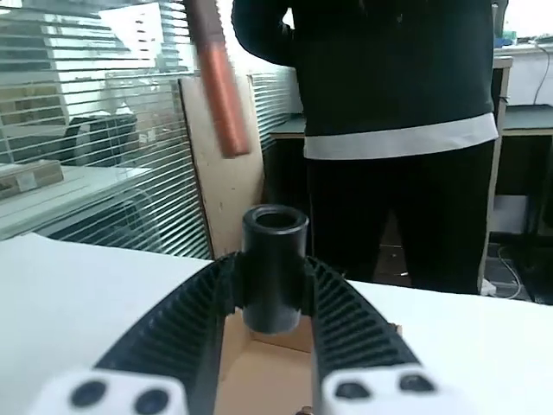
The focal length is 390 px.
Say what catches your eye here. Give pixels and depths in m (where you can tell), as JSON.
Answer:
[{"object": "bolt", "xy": [216, 81]}, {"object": "black sleeve", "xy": [275, 259], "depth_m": 0.124}, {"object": "open cardboard box", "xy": [259, 385], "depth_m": 0.363}]

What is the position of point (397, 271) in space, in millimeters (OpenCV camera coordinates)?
(481, 269, 1659)

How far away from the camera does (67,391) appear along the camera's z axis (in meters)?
0.071

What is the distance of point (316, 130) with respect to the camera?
0.828 m

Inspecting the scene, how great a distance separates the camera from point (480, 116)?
0.745m

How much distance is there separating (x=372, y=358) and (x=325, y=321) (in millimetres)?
17

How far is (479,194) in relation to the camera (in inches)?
32.36

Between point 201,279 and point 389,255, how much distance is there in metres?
1.640

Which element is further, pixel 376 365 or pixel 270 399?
pixel 270 399

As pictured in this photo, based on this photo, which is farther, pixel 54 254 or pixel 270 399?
pixel 54 254

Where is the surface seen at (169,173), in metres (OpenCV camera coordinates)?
(-0.427, -0.129, 1.457)

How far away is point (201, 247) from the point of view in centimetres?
164.5

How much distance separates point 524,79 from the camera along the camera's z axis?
234.0 centimetres

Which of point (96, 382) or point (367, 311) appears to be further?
point (367, 311)

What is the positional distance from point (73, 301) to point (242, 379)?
27.0cm

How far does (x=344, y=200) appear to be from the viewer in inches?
35.29

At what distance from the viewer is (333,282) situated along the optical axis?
11.8 cm

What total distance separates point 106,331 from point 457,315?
40.3 centimetres
